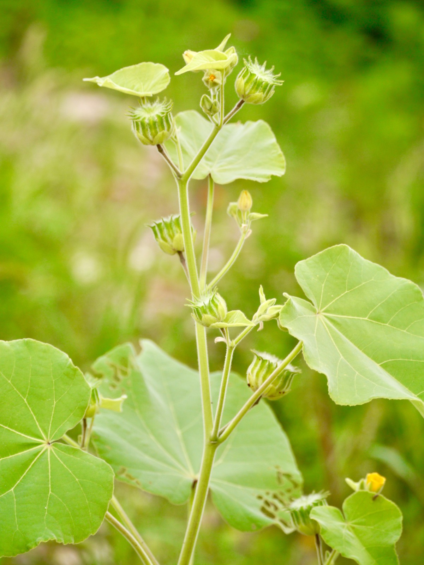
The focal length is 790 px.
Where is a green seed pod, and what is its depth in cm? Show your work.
Pixel: (265, 371)
Edges: (251, 363), (290, 389)
Size in the image = sqrt((290 - 251)^2 + (389 - 363)^2) = 47 px
True size ≈ 1.8 cm
Distance = focal length * true size / size in the image = 790 * 1.8 / 47 = 30.3 cm
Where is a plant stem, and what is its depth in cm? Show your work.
Pixel: (207, 233)
Edges: (202, 290), (211, 177)
Size in the image = sqrt((211 - 202)^2 + (290 - 177)^2) = 113 px
True size ≈ 4.7 cm
Distance = focal length * true size / size in the image = 790 * 4.7 / 113 = 32.9 cm
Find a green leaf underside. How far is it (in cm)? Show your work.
Pixel: (178, 437)
Edges: (93, 366), (294, 493)
Size in the image = sqrt((294 - 93)^2 + (493 - 366)^2) = 238 px
True size ≈ 11.4 cm
Distance = focal length * true size / size in the image = 790 * 11.4 / 238 = 37.8 cm
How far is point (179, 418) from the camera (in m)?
0.402
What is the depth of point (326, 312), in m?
0.300
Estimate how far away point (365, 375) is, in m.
0.284
